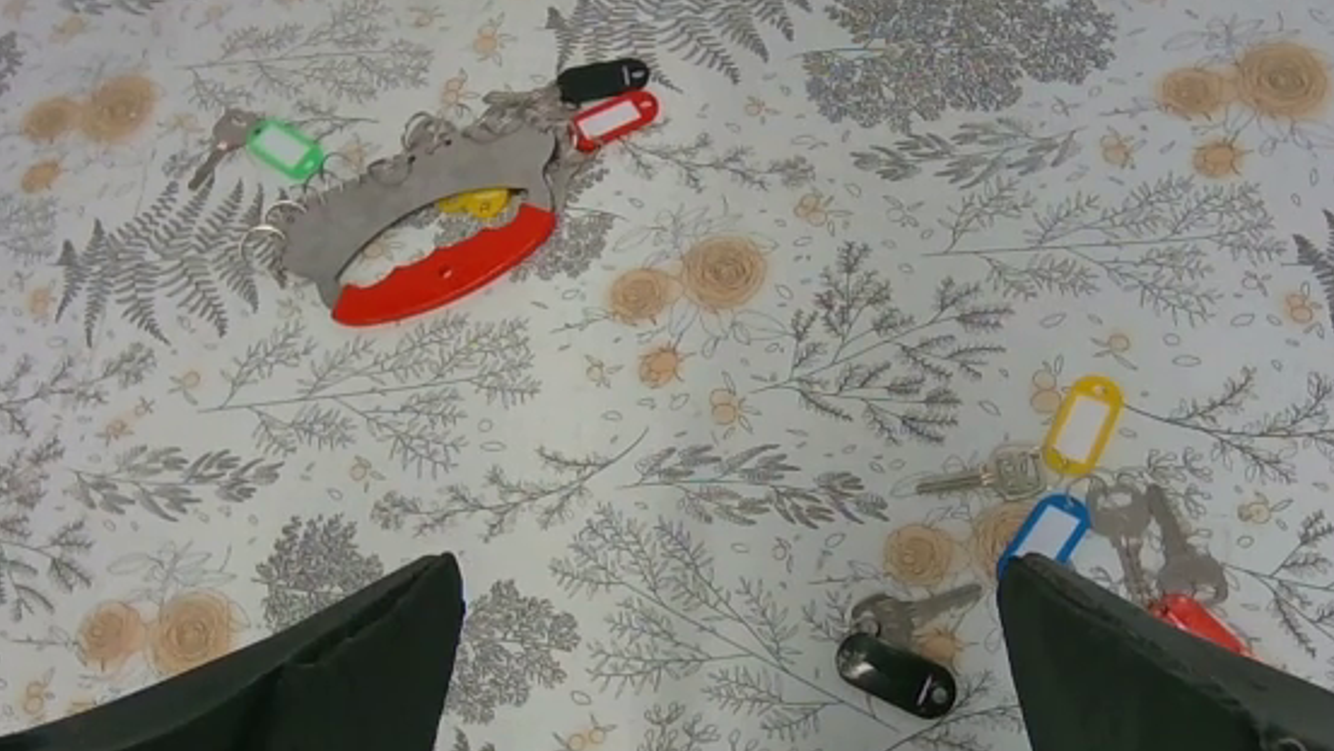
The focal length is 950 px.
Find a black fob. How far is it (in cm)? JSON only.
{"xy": [886, 672], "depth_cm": 37.3}
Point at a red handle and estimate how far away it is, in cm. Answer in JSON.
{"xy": [457, 269], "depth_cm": 45.8}
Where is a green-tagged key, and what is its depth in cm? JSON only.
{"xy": [297, 155], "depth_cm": 49.6}
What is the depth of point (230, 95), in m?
0.52
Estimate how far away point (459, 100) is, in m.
0.50
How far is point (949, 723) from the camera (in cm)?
36.7
